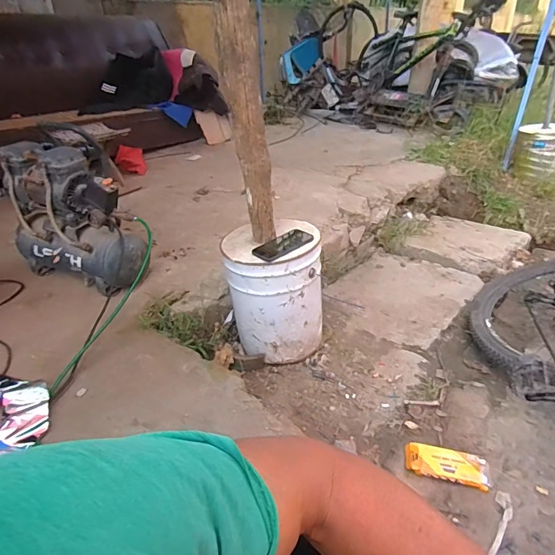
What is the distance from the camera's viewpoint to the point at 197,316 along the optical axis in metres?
1.31

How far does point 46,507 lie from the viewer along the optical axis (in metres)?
0.15

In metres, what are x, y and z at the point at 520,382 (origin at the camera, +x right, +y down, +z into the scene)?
(0.555, 0.239, 0.932)

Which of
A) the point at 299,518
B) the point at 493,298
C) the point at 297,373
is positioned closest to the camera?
the point at 299,518

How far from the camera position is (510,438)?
1.03 metres

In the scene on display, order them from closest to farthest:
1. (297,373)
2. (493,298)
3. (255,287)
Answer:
(255,287) → (297,373) → (493,298)

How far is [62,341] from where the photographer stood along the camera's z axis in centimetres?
112.8

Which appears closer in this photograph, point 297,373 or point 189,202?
point 297,373

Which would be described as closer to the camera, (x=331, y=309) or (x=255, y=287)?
(x=255, y=287)

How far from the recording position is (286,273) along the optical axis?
1.10 metres

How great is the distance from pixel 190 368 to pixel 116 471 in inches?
37.24

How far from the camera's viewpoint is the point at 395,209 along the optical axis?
7.224ft

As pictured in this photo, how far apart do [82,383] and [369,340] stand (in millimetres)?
870

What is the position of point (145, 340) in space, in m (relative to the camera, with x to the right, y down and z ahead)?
(-0.377, 0.179, 1.164)

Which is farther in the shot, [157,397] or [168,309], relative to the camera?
[168,309]

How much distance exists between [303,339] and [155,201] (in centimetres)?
115.7

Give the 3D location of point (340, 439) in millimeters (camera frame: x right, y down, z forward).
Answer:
(157, 405, 1022)

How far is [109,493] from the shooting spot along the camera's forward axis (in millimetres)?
172

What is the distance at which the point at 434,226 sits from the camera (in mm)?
2163

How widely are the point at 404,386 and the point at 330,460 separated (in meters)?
0.91

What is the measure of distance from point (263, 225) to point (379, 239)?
3.467 feet

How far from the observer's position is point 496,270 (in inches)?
68.05

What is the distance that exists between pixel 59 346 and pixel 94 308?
0.14 meters
